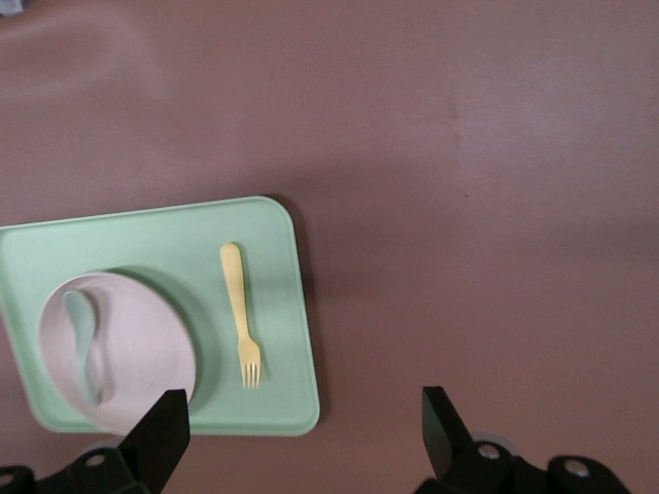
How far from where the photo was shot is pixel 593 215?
34.6cm

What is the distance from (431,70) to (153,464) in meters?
0.346

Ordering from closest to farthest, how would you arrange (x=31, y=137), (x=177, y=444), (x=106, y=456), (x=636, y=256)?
1. (x=106, y=456)
2. (x=177, y=444)
3. (x=636, y=256)
4. (x=31, y=137)

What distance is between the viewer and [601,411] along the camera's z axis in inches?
15.02

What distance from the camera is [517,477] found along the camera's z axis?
0.321 ft

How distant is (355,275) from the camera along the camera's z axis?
0.399 metres

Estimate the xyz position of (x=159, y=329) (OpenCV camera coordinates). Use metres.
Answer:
(-0.196, 0.092, 0.450)

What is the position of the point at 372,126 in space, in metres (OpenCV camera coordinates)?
(0.037, -0.112, 0.365)

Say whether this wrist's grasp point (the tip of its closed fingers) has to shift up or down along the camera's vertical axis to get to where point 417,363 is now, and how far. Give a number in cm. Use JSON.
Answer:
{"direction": "down", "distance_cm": 5.8}

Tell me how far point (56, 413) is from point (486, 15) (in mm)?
655

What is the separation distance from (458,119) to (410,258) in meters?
0.133

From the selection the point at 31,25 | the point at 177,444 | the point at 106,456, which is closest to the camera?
the point at 106,456

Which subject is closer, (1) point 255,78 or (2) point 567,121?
(2) point 567,121

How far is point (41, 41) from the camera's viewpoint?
1.337 feet

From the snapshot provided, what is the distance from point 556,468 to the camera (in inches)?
3.75

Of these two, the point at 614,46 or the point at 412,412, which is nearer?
the point at 614,46

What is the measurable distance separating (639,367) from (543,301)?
108mm

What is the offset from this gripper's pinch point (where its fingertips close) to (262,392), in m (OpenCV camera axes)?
(-0.068, 0.102, 0.282)

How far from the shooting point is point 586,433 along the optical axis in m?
0.389

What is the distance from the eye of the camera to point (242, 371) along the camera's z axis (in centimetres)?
44.3

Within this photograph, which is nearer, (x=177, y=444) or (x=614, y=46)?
(x=177, y=444)

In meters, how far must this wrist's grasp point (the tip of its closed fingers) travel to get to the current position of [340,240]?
0.241

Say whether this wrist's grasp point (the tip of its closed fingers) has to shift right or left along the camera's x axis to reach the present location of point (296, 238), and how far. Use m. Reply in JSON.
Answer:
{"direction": "left", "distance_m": 0.025}

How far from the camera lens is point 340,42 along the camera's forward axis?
354mm

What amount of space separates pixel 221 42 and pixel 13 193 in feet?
0.998

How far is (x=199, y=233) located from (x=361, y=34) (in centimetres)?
25.0

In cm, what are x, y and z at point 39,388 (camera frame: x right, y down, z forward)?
(-37.1, 17.8, 50.1)
